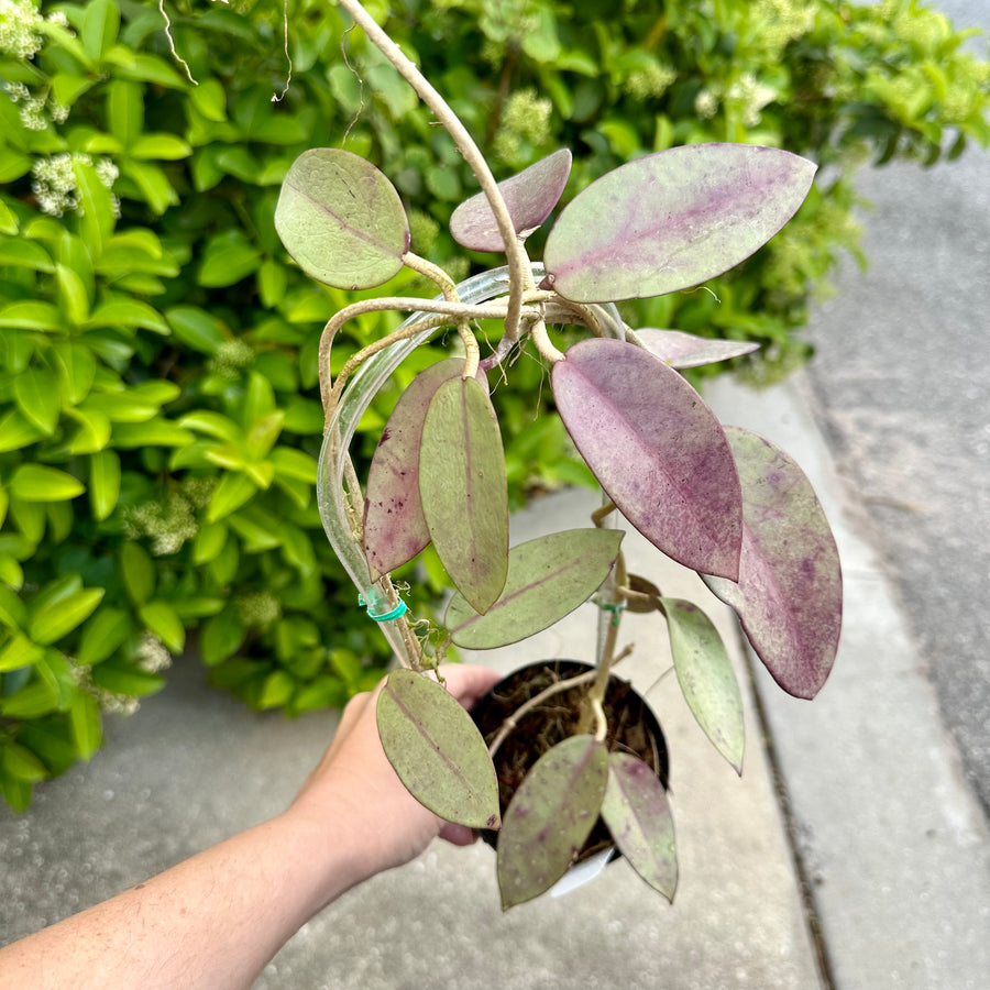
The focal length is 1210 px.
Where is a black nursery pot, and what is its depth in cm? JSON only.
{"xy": [561, 726], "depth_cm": 70.0}
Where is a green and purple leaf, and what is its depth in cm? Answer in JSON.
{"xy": [783, 568], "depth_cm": 46.8}
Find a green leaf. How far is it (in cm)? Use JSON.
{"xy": [673, 221], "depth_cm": 43.8}
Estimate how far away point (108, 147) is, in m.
0.675
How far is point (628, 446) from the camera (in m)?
0.426
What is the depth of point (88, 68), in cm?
67.5
